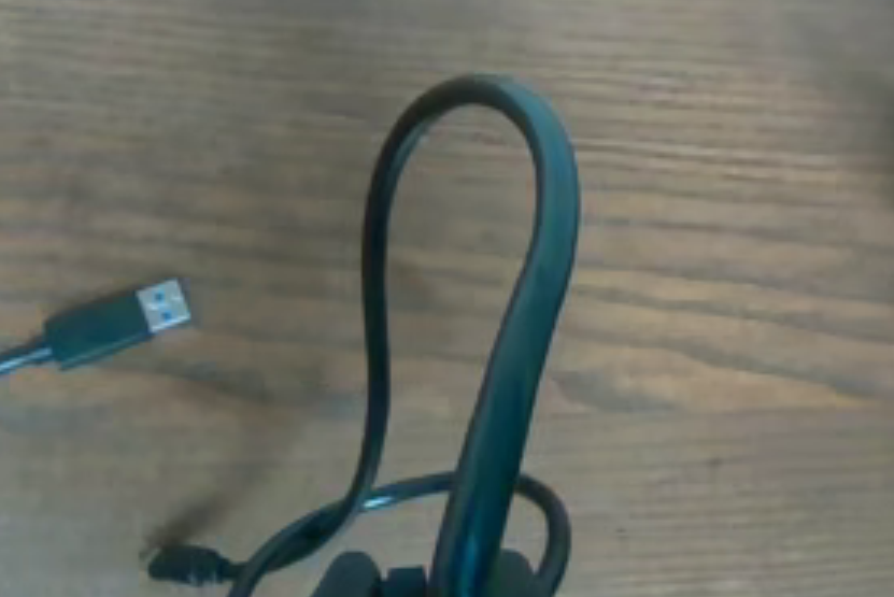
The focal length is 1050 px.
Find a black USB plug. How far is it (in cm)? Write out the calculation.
Position in the image: (95, 330)
Endpoints: (47, 346), (185, 300)
Apparent size = √((185 − 47)² + (346 − 300)²) = 145 px
True size ≈ 4.0 cm
Depth = focal length × true size / apparent size = 1050 × 4.0 / 145 = 29.0 cm
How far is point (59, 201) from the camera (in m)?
0.313
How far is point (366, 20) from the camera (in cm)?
35.5
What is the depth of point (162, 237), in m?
0.316
